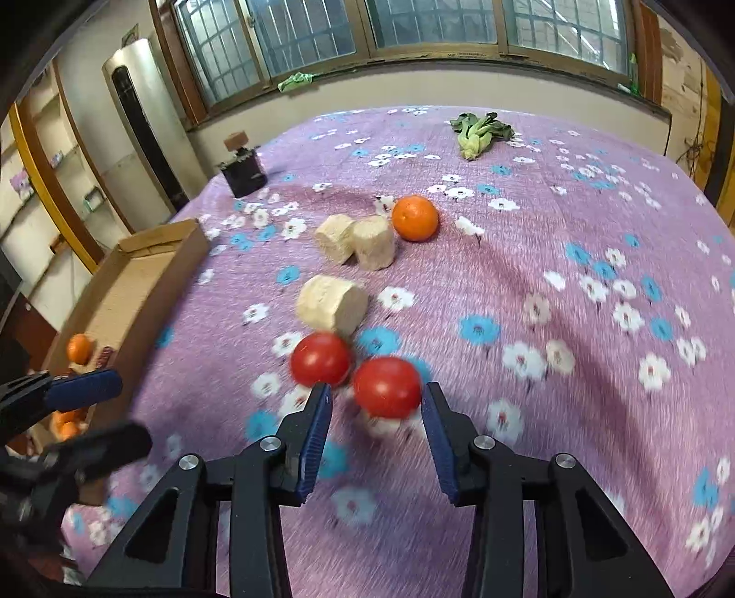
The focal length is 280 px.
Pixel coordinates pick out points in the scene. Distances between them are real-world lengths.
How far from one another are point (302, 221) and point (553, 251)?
0.212 m

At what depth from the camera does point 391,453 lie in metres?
0.120

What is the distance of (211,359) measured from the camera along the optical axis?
6.85 inches

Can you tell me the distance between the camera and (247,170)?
1.043 ft

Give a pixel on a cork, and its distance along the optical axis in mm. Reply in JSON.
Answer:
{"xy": [236, 141], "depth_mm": 295}

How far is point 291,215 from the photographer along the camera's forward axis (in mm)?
252

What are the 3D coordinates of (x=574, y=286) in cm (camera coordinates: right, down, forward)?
(13.1, -2.0, 15.2)

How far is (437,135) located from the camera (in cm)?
35.4

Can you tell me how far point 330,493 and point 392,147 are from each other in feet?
1.289

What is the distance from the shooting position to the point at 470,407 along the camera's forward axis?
0.126 m

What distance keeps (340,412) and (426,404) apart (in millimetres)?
48

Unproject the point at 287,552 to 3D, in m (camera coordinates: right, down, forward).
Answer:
(-0.041, 0.111, 0.094)

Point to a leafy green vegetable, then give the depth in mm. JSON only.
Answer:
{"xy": [478, 134], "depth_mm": 289}

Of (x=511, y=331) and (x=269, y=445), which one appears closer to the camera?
(x=269, y=445)

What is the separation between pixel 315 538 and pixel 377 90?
1.405 m

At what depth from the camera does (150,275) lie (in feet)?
0.855

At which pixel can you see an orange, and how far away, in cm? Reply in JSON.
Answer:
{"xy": [415, 216], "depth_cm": 18.5}

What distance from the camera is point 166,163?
1209 mm

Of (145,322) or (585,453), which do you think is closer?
(585,453)

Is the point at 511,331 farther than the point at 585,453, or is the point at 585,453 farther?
the point at 511,331
